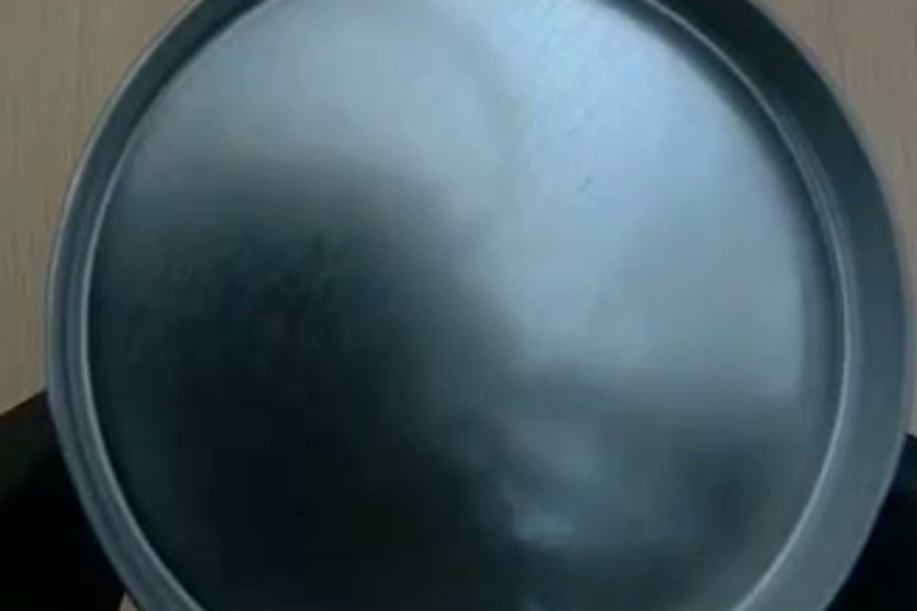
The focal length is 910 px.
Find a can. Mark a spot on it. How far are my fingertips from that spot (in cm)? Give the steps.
Where the fingertips would meet: pixel (441, 405), depth ≈ 11.0 cm
Can: pixel (478, 306), depth ≈ 7.9 cm
Forward = object depth - fingertip depth = 7.9 - 11.0 = -3.1 cm
Right of the fingertips ≈ 0.0 cm
Down from the fingertips ≈ -1.4 cm
Distance = √(forward² + right² + down²) = √((-3.1)² + 0.0² + (-1.4)²) = 3.4 cm
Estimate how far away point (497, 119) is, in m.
0.082
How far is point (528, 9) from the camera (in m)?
0.084
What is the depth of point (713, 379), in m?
0.076
